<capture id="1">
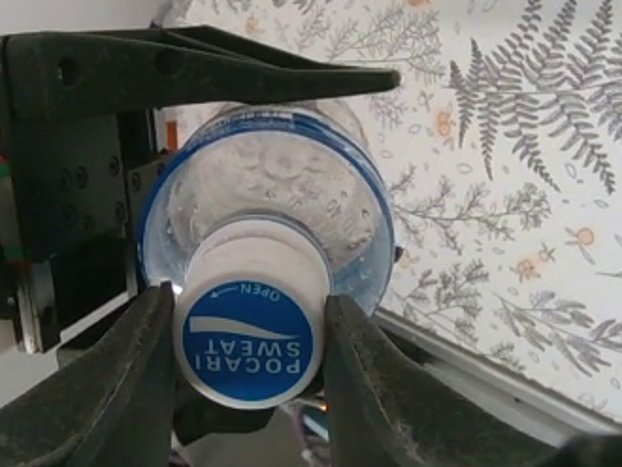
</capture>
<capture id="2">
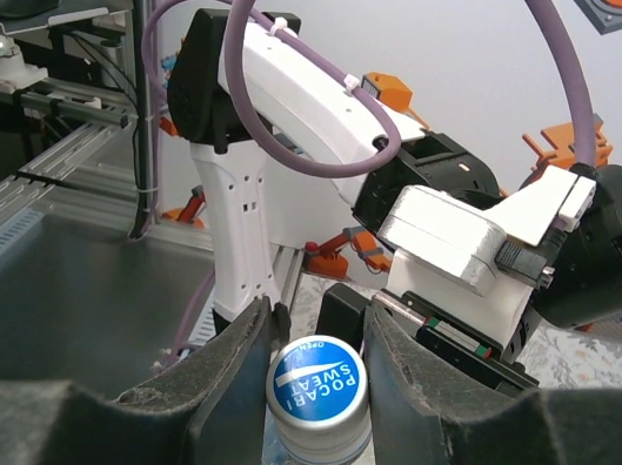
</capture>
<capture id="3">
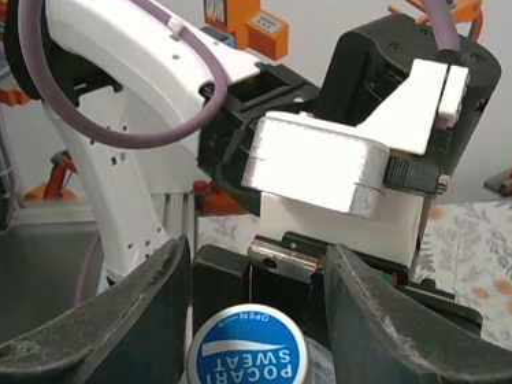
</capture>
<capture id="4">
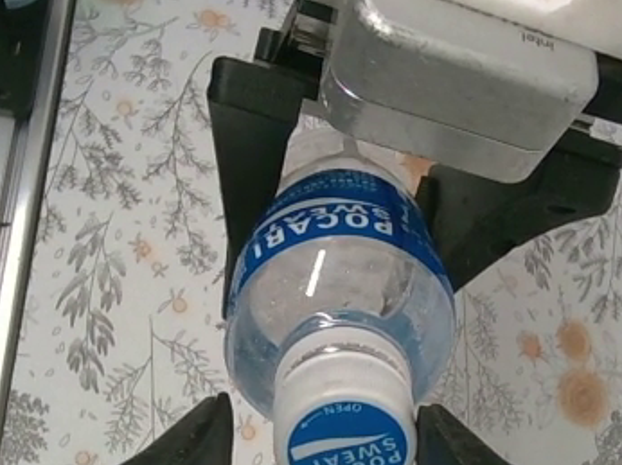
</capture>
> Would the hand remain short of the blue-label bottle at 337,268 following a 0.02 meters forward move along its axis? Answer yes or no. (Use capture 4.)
Yes
